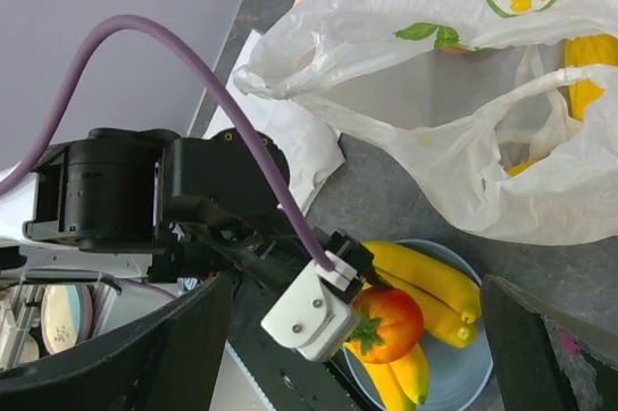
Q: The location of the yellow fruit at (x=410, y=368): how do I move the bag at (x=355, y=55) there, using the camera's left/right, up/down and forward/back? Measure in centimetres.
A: Right 5.2 cm / down 25.7 cm / forward 12.2 cm
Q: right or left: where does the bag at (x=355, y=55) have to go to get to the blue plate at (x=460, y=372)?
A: Right
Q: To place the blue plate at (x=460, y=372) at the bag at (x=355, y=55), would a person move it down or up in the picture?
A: Up
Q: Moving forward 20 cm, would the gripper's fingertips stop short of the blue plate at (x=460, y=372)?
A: Nope
